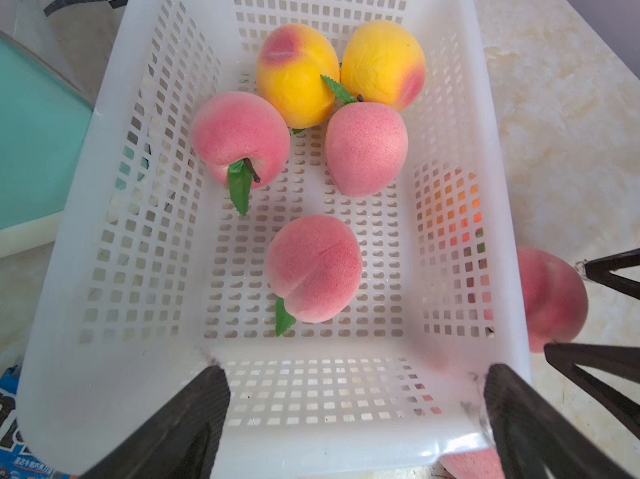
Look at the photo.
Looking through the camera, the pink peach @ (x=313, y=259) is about 193 millimetres away.
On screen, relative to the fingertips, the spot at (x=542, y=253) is higher.
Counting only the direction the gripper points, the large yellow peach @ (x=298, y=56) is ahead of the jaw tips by 208 millimetres.
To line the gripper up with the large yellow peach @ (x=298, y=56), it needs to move 44 millimetres left.
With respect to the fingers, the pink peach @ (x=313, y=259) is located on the left.
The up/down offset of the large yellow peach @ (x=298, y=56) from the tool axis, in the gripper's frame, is 89 millimetres up.
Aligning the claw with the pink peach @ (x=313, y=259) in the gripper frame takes 26 millimetres left and 22 millimetres down.
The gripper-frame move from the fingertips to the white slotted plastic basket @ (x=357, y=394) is 3 millimetres right, 86 millimetres down and 54 millimetres forward.
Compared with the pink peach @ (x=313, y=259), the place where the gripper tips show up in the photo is lower.
